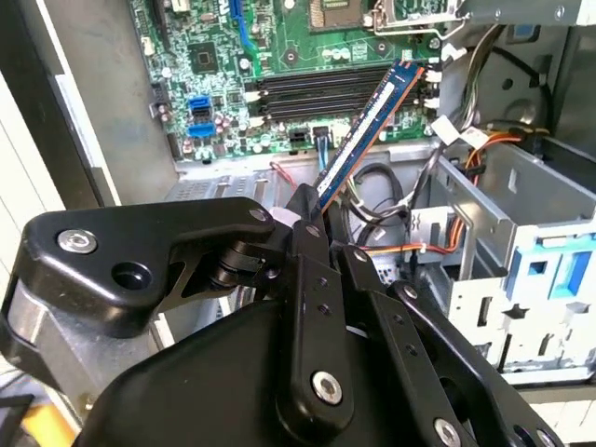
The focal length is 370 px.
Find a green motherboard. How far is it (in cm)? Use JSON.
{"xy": [215, 65], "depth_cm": 30.6}
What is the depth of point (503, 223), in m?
0.237
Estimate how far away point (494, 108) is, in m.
0.336
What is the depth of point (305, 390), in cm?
6.1
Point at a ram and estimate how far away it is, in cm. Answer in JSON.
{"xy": [368, 126], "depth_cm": 13.9}
